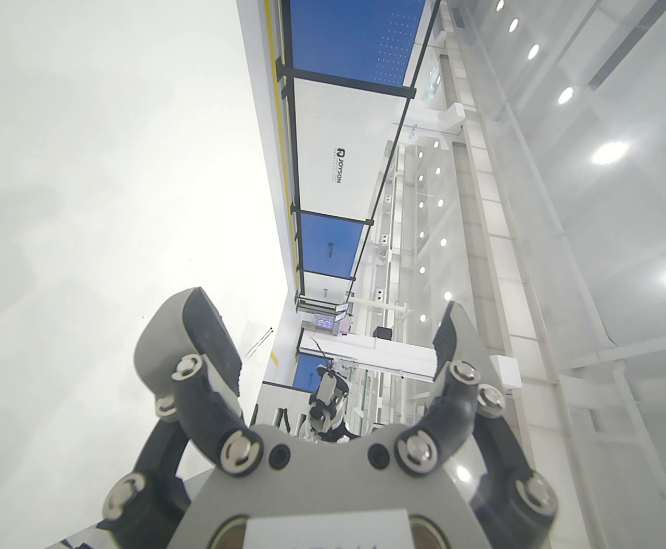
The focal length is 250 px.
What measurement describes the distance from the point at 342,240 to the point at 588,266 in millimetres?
3468

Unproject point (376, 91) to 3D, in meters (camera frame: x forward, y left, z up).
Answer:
(1.757, -0.348, 1.503)

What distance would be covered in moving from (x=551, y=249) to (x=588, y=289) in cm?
84.2

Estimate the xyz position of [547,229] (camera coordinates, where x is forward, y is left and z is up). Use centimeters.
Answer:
(379.7, -356.2, 100.5)

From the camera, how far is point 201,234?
328 millimetres

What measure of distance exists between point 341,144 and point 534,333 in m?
4.143

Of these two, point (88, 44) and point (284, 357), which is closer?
point (88, 44)

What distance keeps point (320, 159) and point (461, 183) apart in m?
4.810

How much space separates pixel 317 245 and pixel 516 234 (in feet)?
12.627

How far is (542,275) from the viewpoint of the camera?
12.494 feet

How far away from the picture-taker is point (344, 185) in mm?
2375

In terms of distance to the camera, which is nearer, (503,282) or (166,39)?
(166,39)

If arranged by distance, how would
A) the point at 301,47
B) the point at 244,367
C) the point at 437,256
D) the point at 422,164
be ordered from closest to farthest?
the point at 244,367
the point at 301,47
the point at 437,256
the point at 422,164

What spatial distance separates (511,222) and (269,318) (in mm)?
5338

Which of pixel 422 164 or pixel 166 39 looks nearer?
pixel 166 39

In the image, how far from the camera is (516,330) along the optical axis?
3.791 meters

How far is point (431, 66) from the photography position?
5755 millimetres

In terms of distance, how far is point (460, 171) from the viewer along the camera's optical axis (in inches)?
222.04

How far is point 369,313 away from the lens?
5877 millimetres

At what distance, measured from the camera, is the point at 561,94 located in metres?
3.675

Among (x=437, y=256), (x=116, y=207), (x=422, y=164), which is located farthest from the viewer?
(x=422, y=164)

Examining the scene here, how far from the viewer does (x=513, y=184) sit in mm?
4454

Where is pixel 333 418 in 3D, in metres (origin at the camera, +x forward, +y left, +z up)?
(0.381, -0.005, -0.210)
